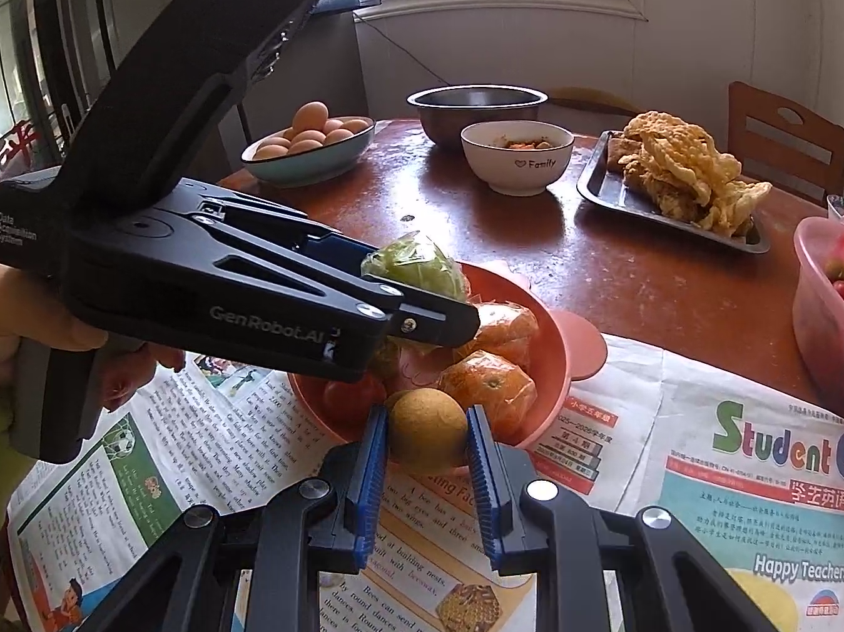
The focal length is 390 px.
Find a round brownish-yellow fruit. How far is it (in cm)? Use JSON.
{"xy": [428, 427], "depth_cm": 10.8}
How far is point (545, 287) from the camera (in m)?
0.259
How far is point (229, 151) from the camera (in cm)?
74.2
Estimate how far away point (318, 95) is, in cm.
93.6
